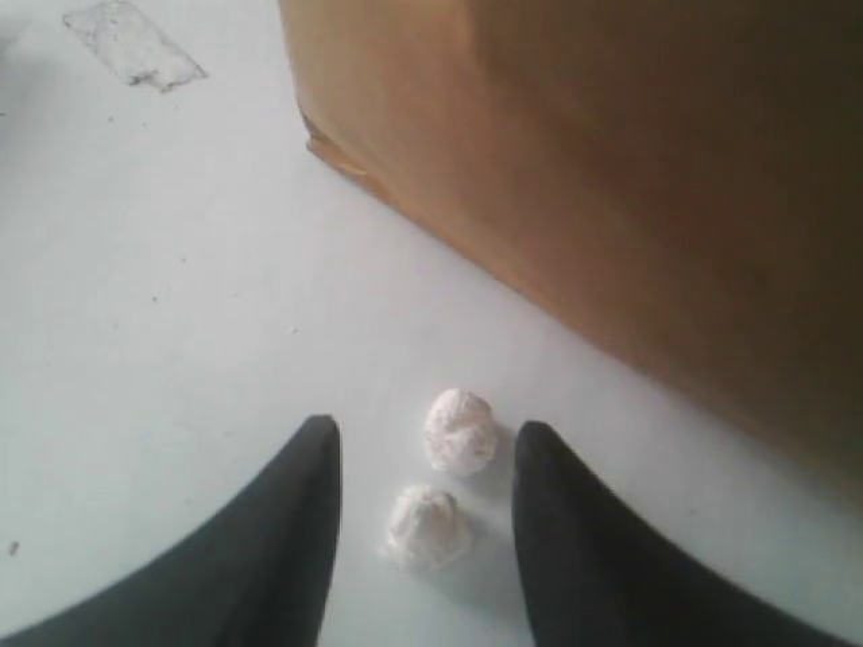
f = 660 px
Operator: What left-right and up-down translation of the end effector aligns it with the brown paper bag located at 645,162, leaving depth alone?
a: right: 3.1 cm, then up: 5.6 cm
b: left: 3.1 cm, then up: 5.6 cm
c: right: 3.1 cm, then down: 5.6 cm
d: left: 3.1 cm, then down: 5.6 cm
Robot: a
